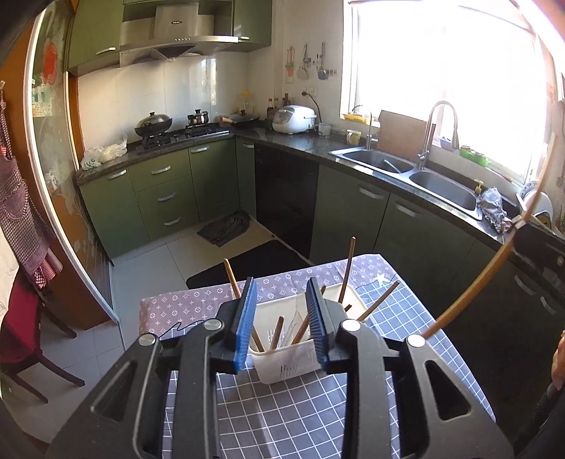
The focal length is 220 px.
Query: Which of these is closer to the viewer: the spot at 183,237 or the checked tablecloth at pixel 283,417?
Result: The checked tablecloth at pixel 283,417
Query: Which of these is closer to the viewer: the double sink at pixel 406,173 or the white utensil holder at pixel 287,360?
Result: The white utensil holder
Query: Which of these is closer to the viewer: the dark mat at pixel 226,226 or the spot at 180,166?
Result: The spot at 180,166
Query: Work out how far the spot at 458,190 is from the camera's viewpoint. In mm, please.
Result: 828 mm
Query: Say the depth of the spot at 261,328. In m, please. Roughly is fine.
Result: 0.25 m
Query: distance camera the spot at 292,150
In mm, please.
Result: 1151 mm
